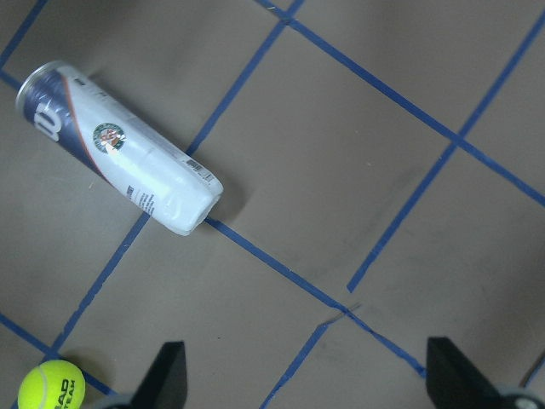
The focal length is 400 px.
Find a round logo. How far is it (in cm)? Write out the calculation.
Pixel: (108, 136)
Edge pixels: (93, 137), (125, 137)
Size in the image = 125 - 93 = 32 px
Real size: about 3.0 cm
Distance from the camera = focal length * real size / size in the image = 400 * 3.0 / 32 = 37.5 cm
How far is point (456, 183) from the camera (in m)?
0.46
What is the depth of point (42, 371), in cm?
42.2
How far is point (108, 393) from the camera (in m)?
0.47
